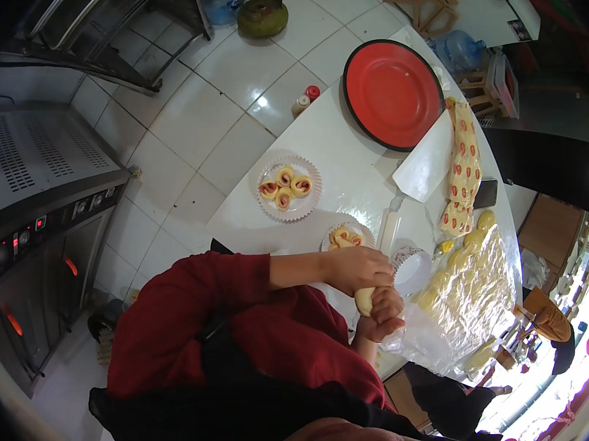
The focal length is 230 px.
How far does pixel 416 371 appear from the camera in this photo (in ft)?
3.63

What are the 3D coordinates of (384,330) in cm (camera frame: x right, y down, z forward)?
(11.5, 14.1, 25.0)

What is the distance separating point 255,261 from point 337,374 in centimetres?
19.7

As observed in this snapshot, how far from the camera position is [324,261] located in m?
0.33

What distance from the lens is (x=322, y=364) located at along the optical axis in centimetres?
20.8

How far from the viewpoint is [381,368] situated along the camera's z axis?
1119 mm

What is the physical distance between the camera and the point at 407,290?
46.3 centimetres

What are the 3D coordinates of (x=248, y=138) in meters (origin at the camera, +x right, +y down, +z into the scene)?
(-0.239, -0.422, 1.099)

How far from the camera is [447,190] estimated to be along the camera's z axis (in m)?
0.41

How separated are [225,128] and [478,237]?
115.6 cm

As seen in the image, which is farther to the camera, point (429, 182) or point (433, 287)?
point (433, 287)

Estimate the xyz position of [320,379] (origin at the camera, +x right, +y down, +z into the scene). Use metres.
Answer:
(0.025, 0.158, 0.184)

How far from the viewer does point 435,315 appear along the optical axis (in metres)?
0.48

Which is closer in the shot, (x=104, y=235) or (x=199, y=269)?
(x=199, y=269)

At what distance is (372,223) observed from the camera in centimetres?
41.7

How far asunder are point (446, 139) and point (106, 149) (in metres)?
1.55

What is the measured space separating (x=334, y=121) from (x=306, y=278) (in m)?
0.26

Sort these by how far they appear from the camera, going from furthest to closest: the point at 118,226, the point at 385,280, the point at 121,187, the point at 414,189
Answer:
the point at 118,226, the point at 121,187, the point at 414,189, the point at 385,280

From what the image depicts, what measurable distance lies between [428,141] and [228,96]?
1.02m

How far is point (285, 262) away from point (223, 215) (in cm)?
13.8

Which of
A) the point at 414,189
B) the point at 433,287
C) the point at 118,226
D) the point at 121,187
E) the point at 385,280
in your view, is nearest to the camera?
the point at 385,280

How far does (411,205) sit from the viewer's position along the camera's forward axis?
417 millimetres
